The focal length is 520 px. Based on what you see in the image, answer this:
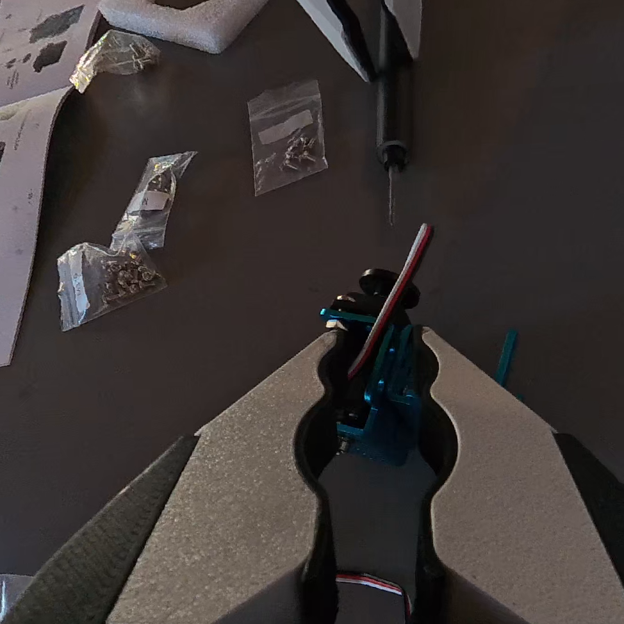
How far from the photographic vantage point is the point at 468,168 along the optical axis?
0.771ft

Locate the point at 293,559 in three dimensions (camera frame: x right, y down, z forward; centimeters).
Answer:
(-0.2, 3.5, 6.9)

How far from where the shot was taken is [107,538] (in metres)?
0.08

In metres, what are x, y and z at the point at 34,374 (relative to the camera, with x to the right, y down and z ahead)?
(-0.135, 0.034, 0.276)

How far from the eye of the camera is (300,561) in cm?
6.9

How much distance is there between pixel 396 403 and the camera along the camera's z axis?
0.14 m

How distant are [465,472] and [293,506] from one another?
2.9 cm

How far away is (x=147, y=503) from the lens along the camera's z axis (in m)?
0.08

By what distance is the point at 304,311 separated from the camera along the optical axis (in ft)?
0.76

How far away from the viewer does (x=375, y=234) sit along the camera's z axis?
0.24 meters

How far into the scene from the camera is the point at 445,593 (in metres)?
0.06

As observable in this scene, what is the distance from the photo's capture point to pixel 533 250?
203 millimetres

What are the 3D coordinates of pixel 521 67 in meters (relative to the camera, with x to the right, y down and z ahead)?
(0.102, -0.114, 0.252)
